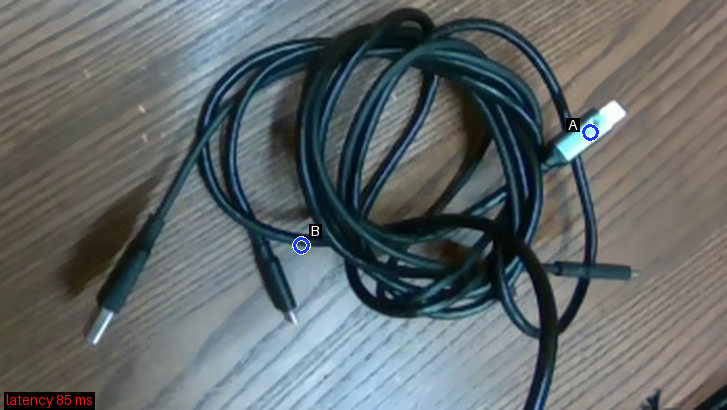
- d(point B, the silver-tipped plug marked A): 117 mm
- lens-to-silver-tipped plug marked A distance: 260 mm
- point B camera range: 265 mm
